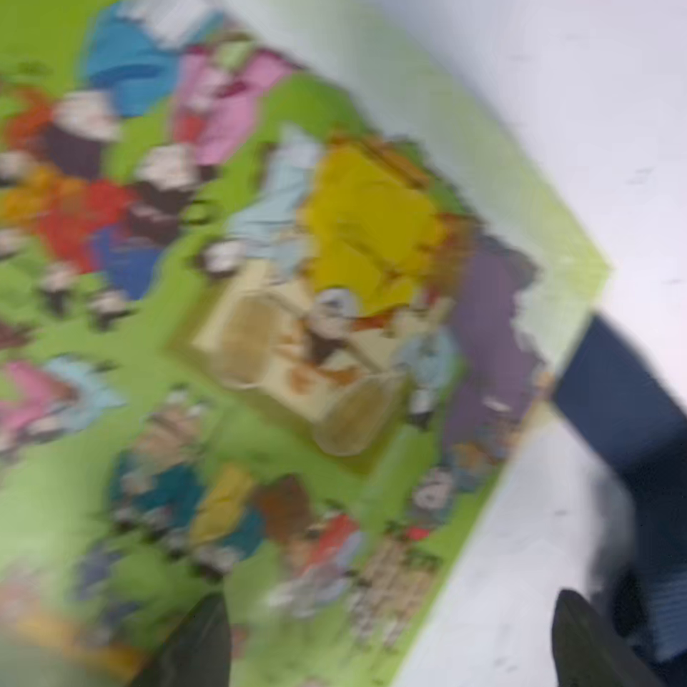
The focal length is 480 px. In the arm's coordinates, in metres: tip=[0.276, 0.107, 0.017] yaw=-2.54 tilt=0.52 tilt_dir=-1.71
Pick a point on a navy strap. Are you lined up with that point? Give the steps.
Navy strap: at (664, 462)
Going straight down, the gripper lands at: (364, 580)
Error right in the picture ≈ 0.079 m
Error up in the picture ≈ 0.016 m
Picture right, in the arm's axes = (cos(yaw), sin(yaw)) = (cos(-2.54), sin(-2.54)) = (-0.824, -0.566)
Picture up, in the arm's axes = (-sin(yaw), cos(yaw)) = (0.566, -0.824)
Move = error right × picture right + error up × picture up = 0.079 × (-0.824, -0.566) + 0.016 × (0.566, -0.824) = (-0.056, -0.058) m
New position = tip + move = (0.276, 0.107) + (-0.056, -0.058) = (0.220, 0.049) m
Distance to move = √((-0.056)² + (-0.058)²) = 0.081 m
Lined up (within 0.02 m)? 0.081 ≥ 0.02, so no
